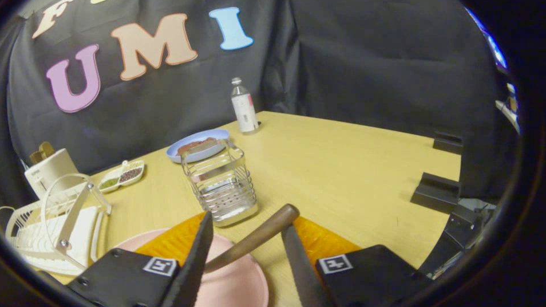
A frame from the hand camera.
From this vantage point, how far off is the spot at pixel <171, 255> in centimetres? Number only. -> 7.7
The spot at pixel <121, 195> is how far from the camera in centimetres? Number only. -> 34.6
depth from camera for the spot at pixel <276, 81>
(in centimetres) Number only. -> 97.5
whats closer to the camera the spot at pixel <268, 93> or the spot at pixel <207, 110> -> spot at pixel <207, 110>
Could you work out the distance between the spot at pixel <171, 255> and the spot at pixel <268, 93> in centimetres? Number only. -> 100.6
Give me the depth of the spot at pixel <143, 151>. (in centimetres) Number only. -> 71.5
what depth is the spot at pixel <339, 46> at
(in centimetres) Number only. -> 76.9
